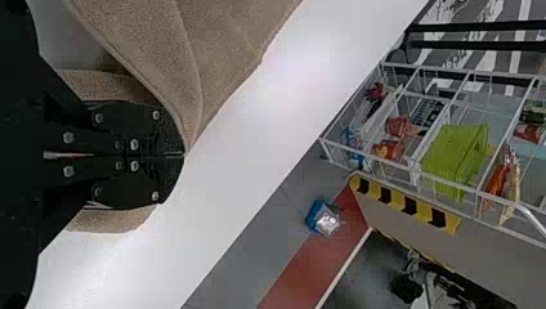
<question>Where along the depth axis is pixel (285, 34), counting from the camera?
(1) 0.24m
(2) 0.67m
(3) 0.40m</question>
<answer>(3)</answer>
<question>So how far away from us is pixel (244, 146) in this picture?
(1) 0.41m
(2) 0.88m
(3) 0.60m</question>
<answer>(1)</answer>
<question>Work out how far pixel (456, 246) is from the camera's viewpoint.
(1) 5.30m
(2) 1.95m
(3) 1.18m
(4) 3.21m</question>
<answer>(2)</answer>
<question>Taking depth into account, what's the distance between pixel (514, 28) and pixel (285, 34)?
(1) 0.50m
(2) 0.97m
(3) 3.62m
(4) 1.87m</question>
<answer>(4)</answer>
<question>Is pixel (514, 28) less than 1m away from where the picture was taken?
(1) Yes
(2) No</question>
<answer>(2)</answer>
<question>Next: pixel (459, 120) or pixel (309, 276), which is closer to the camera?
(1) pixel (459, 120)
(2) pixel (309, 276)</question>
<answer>(1)</answer>
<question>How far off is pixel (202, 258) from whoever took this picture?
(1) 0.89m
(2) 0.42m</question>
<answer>(2)</answer>
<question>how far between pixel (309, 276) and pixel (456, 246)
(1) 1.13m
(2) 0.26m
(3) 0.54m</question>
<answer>(1)</answer>
